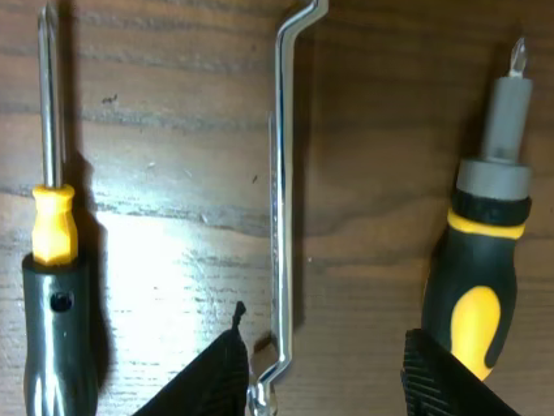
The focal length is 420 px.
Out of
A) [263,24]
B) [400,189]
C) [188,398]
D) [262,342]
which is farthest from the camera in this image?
[262,342]

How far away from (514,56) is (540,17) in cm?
1.9

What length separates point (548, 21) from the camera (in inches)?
4.93

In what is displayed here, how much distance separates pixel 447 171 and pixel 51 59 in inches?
5.07

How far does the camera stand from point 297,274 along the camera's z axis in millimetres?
157

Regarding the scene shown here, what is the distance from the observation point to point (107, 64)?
0.129 metres

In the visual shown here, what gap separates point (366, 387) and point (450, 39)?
141mm

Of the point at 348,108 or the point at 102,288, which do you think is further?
the point at 102,288

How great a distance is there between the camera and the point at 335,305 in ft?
0.534

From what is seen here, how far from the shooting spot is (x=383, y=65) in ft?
0.426

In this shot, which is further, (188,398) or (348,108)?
(348,108)

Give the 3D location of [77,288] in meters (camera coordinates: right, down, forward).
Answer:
(-0.063, 0.026, 0.141)

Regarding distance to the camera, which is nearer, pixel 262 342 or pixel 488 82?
pixel 488 82

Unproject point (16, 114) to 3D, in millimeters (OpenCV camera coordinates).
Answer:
(-77, -28, 134)

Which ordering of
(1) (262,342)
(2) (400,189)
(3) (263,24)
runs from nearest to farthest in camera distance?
1. (3) (263,24)
2. (2) (400,189)
3. (1) (262,342)

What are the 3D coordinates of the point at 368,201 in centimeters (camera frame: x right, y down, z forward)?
(3.2, -0.2, 14.7)

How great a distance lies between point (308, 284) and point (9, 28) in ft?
0.398

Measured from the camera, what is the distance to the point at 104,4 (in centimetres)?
12.3

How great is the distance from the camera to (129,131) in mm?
136

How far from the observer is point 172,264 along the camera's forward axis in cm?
15.4

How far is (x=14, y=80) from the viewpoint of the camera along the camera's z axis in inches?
5.13

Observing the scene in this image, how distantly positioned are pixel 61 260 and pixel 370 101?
109 millimetres
